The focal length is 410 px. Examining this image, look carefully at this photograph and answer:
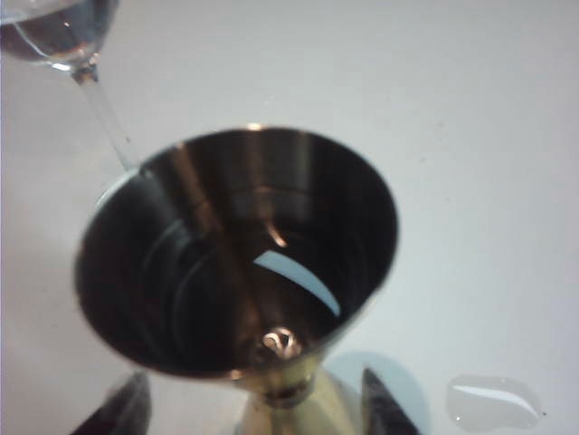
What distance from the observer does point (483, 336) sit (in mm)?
166

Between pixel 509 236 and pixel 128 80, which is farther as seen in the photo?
pixel 128 80

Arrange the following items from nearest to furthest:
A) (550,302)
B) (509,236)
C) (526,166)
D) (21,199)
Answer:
(550,302), (509,236), (526,166), (21,199)

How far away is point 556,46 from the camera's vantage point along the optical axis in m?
0.298

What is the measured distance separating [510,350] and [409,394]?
0.145 ft

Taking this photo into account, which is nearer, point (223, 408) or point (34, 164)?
point (223, 408)

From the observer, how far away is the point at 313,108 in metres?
0.281

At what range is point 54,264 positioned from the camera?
8.50 inches

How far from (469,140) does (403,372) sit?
0.483 feet

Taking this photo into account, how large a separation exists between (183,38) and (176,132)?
14.0 centimetres

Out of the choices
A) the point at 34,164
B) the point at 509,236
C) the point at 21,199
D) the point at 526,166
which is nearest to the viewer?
the point at 509,236

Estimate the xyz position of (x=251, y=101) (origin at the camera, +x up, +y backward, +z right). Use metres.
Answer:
(0.083, -0.295, -0.031)

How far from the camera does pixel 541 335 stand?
0.537ft

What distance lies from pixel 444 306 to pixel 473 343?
0.018m

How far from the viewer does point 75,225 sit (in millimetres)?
233

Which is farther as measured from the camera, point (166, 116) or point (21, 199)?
point (166, 116)

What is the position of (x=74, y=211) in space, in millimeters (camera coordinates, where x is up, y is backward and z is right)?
(3, -240, -128)

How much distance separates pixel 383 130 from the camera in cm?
25.8

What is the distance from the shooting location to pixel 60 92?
13.09 inches

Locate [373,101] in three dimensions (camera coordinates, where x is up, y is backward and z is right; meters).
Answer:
(0.077, -0.278, 0.053)

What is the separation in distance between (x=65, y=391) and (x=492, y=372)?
0.171 meters

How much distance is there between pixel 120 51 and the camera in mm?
370

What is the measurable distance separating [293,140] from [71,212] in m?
0.214
